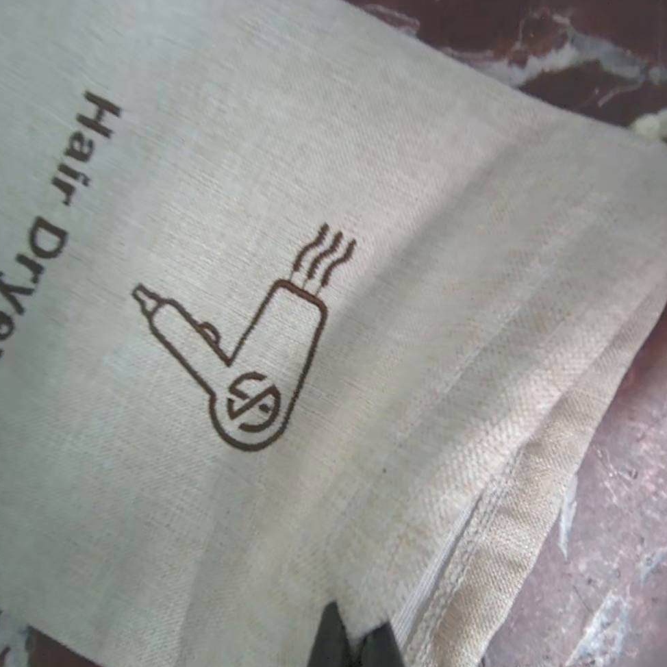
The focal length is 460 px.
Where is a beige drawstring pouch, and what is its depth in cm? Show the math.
Location: (229, 313)
Edges: (68, 645), (376, 21)
Size in the image = √((376 − 68)² + (645 − 21)²) = 696 px
Physical size ≈ 21.7 cm
Depth = focal length × physical size ÷ size in the image = 460 × 21.7 ÷ 696 = 14.3 cm
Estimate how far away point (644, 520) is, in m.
0.14
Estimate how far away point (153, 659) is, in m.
0.15
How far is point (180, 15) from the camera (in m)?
0.15
